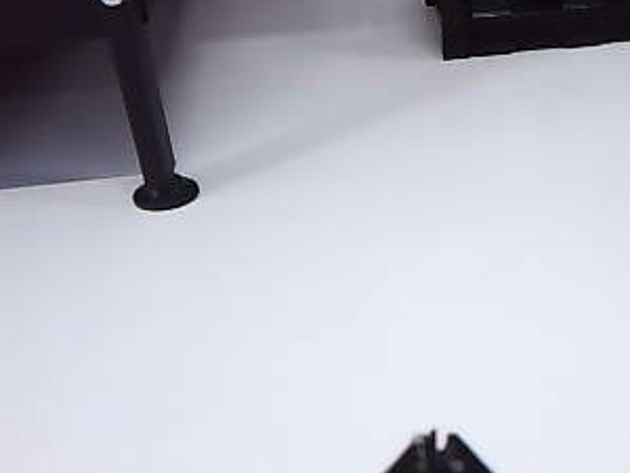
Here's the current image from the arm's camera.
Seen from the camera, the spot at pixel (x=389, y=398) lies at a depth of 308mm.
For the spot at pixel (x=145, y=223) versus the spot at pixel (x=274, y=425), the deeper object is the spot at pixel (x=145, y=223).
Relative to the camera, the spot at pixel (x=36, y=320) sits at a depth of 372mm.
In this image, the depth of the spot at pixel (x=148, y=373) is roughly 335mm.
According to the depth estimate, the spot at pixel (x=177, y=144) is 497mm from the camera.
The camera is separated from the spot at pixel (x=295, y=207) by 426mm.
